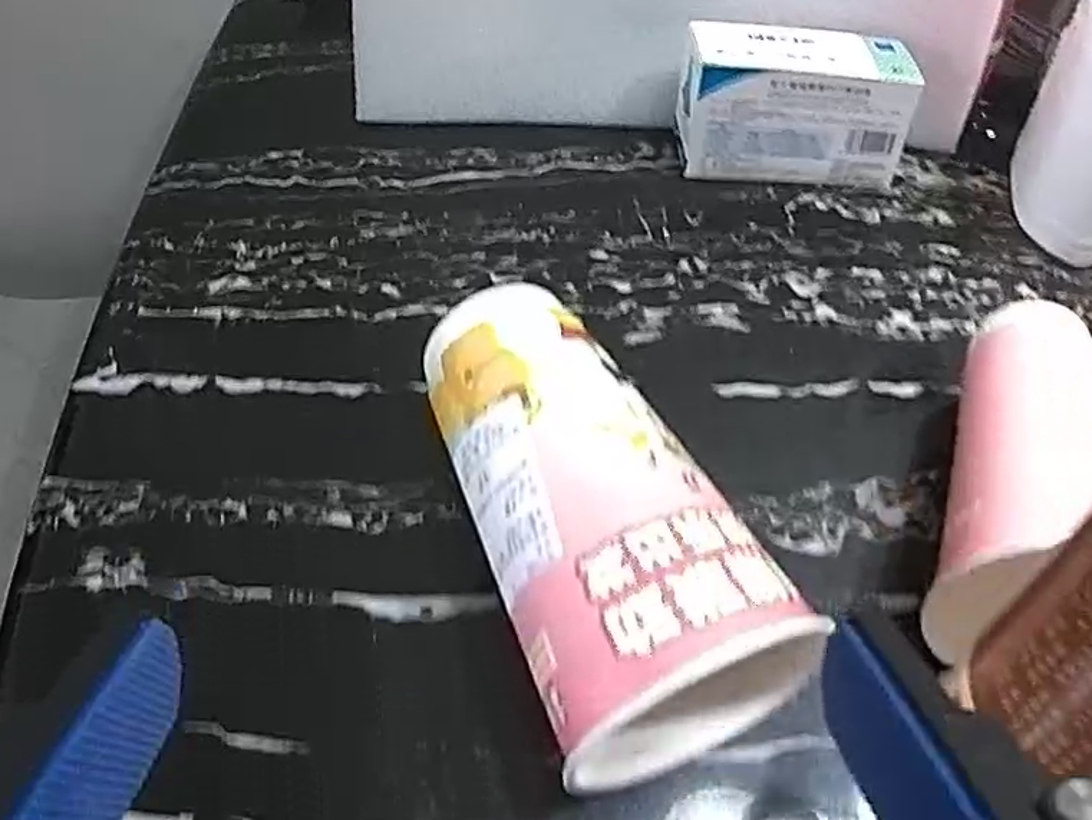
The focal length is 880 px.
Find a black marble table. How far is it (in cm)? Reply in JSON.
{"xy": [376, 247], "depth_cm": 42.2}
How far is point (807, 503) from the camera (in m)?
0.333
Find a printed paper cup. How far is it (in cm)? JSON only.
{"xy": [606, 549], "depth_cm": 23.6}
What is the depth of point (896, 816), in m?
0.088
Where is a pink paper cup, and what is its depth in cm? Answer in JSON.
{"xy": [1022, 491], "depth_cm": 24.9}
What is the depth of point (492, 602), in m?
0.309
